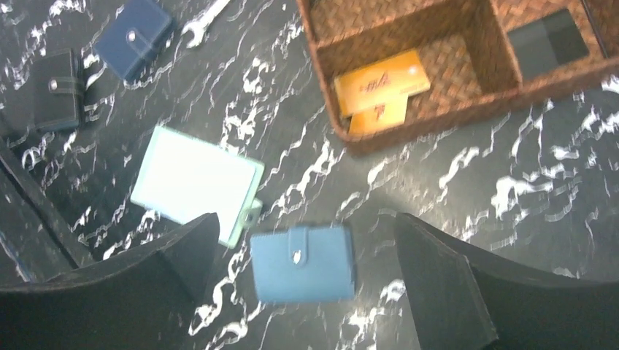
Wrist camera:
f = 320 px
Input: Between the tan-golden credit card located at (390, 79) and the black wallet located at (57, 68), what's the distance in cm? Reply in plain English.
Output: I'd say 44.7cm.
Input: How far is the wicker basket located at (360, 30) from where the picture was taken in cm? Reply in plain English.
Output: Looks like 27.8cm.
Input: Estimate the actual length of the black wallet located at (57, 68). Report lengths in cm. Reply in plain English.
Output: Probably 10.9cm.
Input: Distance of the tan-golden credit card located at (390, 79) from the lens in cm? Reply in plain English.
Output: 33.2cm or so.
